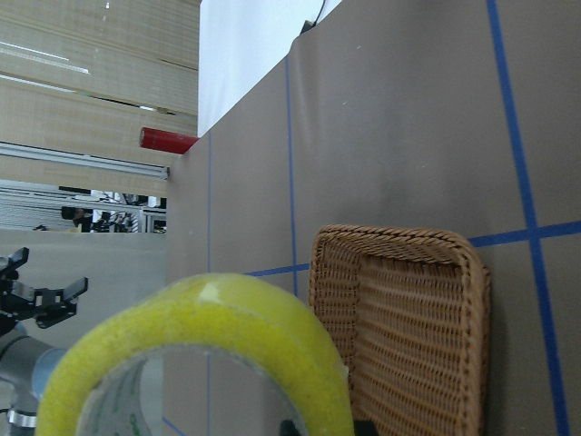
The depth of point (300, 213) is 74 cm.
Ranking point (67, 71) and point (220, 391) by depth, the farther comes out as point (67, 71).
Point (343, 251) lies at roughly 54 cm from the camera.
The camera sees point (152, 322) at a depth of 13 cm.
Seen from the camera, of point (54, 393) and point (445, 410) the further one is point (445, 410).
